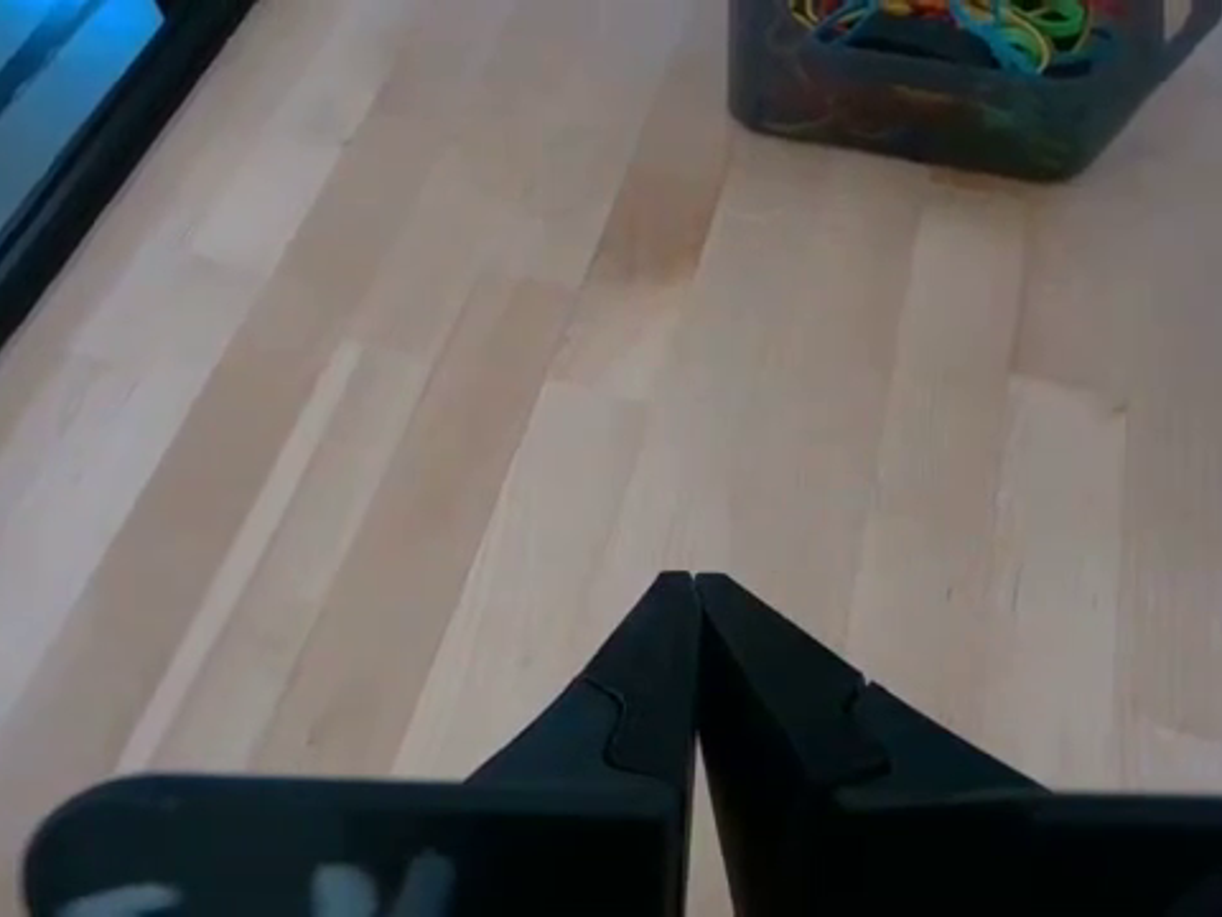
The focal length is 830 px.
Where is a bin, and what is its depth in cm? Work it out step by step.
Position in the image: (940, 72)
Edge pixels: (729, 90), (1154, 90)
Size in the image = 1154 − 729 = 425 px
True size ≈ 18.1 cm
Distance = focal length × true size ÷ size in the image = 830 × 18.1 ÷ 425 = 35.3 cm
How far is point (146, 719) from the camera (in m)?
0.29
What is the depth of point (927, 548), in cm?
31.3
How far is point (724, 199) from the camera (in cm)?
39.1
